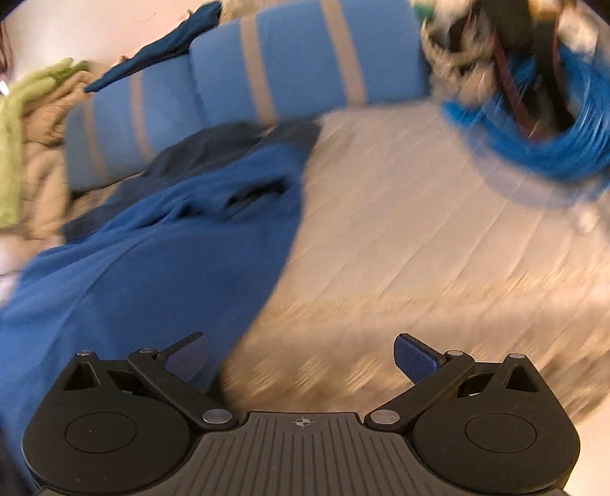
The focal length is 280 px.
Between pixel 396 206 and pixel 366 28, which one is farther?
pixel 366 28

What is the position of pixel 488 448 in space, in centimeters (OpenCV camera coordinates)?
(3.9, 3.8, 4.1)

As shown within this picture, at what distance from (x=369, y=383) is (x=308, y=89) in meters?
0.623

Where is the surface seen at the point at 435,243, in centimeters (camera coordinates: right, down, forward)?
(13.8, -2.3, 27.5)

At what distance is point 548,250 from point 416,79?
51.1cm

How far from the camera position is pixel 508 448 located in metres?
0.039

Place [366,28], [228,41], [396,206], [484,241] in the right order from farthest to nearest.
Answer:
[228,41] > [366,28] > [396,206] > [484,241]

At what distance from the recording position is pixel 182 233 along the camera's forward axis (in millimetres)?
296

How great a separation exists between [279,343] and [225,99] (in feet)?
2.082

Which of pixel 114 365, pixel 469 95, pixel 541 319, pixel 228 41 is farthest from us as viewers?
pixel 228 41

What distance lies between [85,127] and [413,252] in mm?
1018

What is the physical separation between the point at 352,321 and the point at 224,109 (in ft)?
2.116

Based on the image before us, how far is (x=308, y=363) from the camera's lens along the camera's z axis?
282 millimetres

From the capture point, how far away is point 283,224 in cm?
33.1

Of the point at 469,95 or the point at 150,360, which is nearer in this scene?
the point at 150,360

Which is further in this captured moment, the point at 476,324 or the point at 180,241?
the point at 180,241

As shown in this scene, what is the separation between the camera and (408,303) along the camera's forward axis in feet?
0.827

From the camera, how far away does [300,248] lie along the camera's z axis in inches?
12.55

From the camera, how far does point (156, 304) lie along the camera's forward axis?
235mm

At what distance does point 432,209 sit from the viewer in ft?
1.019

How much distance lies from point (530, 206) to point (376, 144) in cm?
28.1

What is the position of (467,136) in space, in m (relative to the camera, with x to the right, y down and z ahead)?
(0.296, -0.233, 0.411)

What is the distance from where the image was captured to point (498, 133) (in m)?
0.365
